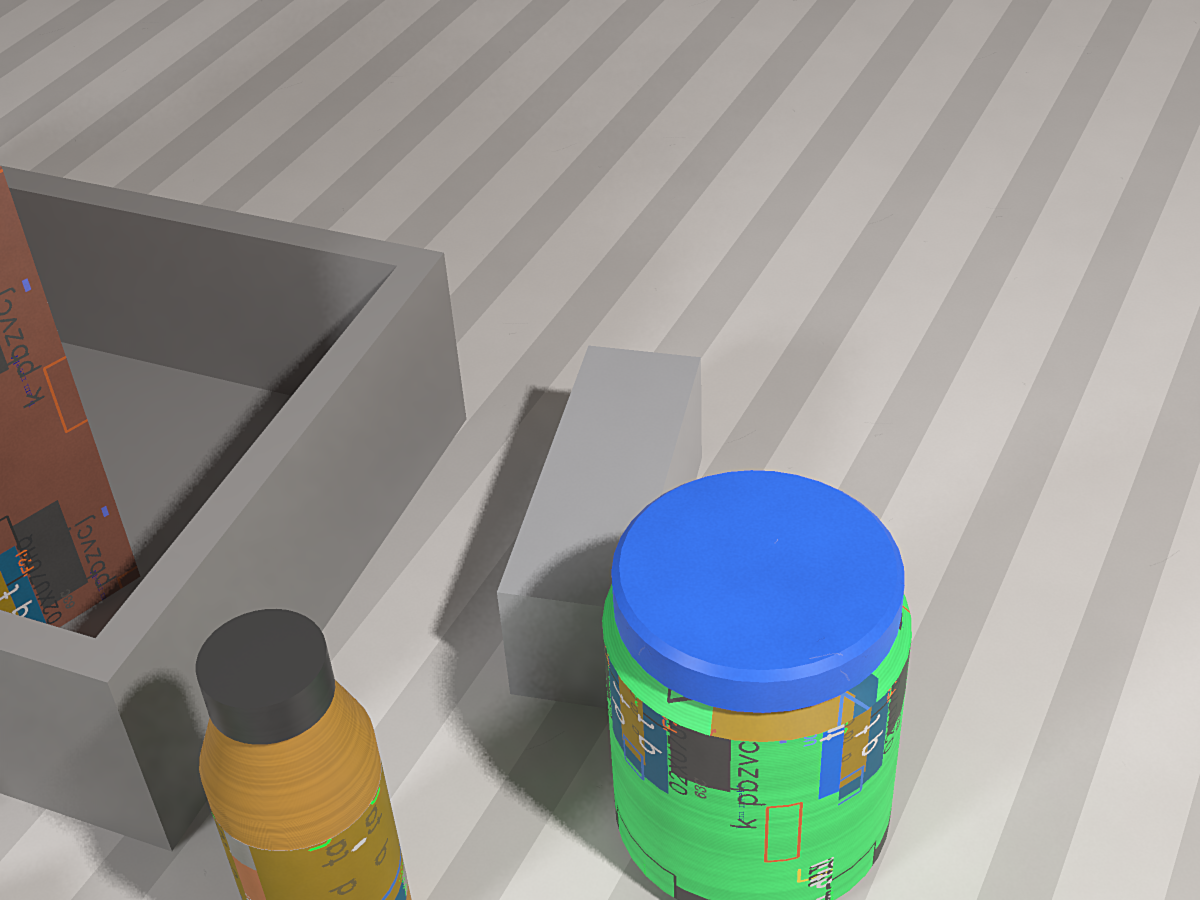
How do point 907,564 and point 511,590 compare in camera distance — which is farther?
point 907,564

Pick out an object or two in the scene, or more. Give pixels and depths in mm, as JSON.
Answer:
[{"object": "block", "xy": [586, 511], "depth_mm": 502}, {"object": "bottle", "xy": [293, 767], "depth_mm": 379}]

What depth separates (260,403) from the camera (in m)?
0.62

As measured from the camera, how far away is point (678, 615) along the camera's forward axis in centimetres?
39.2

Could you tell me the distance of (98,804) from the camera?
1.542 ft

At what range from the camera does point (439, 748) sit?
495mm

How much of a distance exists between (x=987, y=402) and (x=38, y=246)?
0.36m

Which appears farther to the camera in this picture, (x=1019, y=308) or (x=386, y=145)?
(x=386, y=145)

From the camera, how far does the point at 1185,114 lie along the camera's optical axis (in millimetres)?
741

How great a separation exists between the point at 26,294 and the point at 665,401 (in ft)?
0.66

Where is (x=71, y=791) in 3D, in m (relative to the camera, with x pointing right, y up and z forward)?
(-0.152, -0.098, 0.471)

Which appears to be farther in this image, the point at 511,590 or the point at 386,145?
the point at 386,145

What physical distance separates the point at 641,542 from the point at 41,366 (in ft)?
0.64

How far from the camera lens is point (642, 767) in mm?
418

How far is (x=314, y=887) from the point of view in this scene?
40.2 cm

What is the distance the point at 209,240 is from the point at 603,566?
0.20 metres

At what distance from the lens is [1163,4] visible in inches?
32.24

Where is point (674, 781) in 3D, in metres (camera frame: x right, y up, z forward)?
(0.019, -0.083, 0.410)
